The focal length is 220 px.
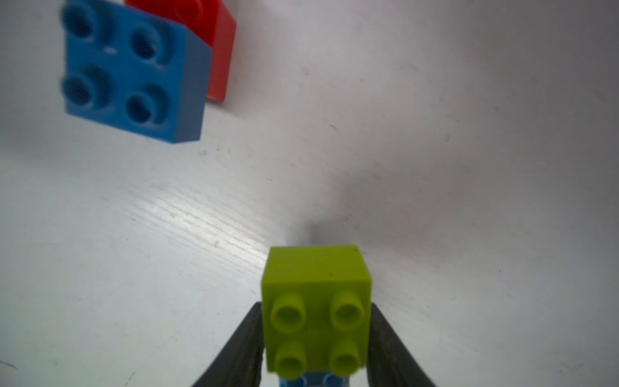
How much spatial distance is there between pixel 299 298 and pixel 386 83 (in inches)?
3.71

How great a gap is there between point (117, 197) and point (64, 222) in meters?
0.031

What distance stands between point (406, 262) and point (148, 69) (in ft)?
0.469

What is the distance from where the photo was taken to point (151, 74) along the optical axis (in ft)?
0.212

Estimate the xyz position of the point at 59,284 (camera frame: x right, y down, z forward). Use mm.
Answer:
(-136, 47, 118)

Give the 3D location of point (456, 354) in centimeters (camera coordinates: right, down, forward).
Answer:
(10.1, 10.4, 14.9)

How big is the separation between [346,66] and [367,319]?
9.6 centimetres

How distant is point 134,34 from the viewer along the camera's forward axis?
0.199 ft

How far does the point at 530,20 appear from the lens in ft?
0.324

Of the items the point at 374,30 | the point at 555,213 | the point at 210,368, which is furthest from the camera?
the point at 555,213

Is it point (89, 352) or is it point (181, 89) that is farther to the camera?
point (89, 352)

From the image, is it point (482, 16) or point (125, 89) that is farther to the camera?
point (482, 16)

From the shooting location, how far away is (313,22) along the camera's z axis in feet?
0.306

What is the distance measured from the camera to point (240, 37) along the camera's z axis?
93 millimetres

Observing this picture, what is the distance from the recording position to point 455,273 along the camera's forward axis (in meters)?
0.132

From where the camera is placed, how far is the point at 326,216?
11.8 cm

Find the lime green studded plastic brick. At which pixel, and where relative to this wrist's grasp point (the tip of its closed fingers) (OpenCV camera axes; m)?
(318, 267), offset (0.003, -0.028, -0.024)

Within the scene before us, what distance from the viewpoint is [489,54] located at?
10.1 centimetres
